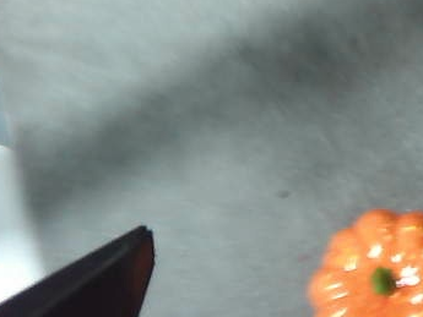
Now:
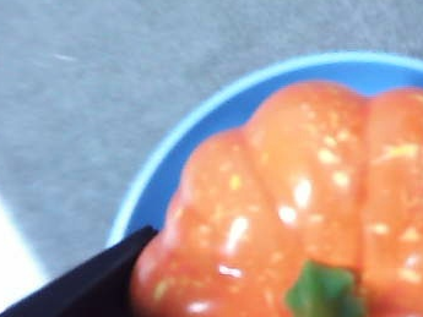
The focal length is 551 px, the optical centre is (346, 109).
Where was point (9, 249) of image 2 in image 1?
out of view
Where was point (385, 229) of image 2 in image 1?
moved
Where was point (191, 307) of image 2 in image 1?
moved
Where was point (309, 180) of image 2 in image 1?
moved
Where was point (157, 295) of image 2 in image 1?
moved
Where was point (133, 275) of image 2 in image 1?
on the gripper
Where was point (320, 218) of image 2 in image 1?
moved
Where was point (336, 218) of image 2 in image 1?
moved
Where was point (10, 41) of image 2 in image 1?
out of view
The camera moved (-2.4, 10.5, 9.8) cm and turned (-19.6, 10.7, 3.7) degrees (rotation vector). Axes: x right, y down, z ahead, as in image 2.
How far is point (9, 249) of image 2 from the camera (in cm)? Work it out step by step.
Same point in image 1: out of view, so can't triangulate
Estimated depth ≈ 20.9 cm
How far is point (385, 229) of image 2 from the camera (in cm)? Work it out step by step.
Same point in image 1: it moved, so can't triangulate
Estimated depth ≈ 8.9 cm
